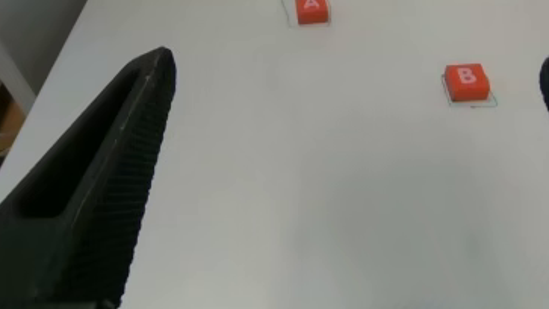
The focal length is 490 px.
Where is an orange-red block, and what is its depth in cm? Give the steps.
Location: (468, 84)
Opposite edges: (446, 82), (489, 82)
Size in pixels = 489 - 446 = 43 px
Physical size ~ 3.4 cm
Depth = focal length * physical size / size in pixels = 490 * 3.4 / 43 = 38.7 cm
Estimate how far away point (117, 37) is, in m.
0.489
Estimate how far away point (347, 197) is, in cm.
34.7
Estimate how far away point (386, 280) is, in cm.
30.4
